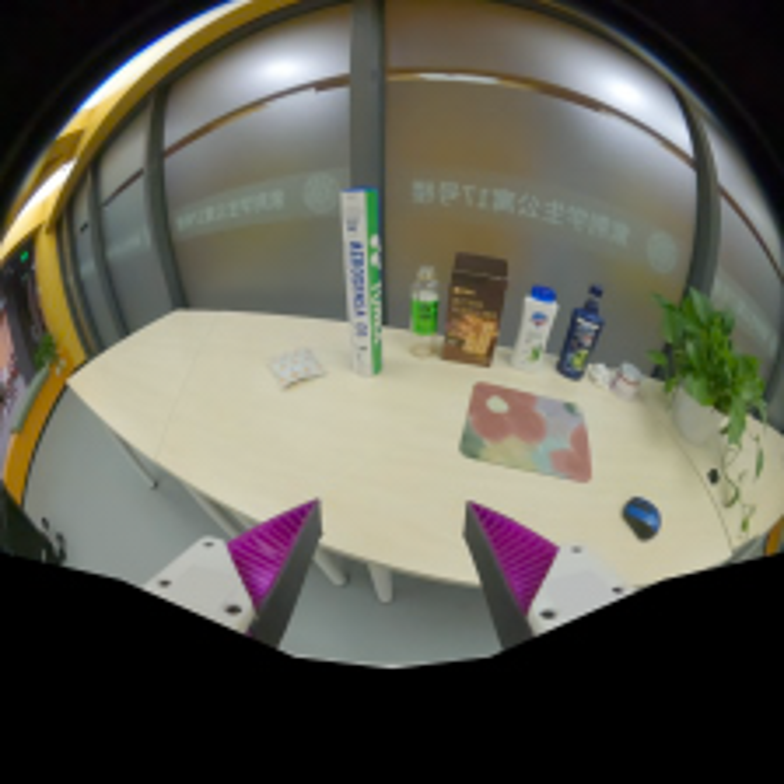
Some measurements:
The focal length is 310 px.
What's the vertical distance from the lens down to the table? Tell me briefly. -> It's 414mm up.
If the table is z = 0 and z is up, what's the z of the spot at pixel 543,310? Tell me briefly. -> It's 162mm up.
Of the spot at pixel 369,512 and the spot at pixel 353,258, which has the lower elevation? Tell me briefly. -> It's the spot at pixel 369,512.
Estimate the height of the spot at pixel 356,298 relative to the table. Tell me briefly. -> Its height is 186mm.
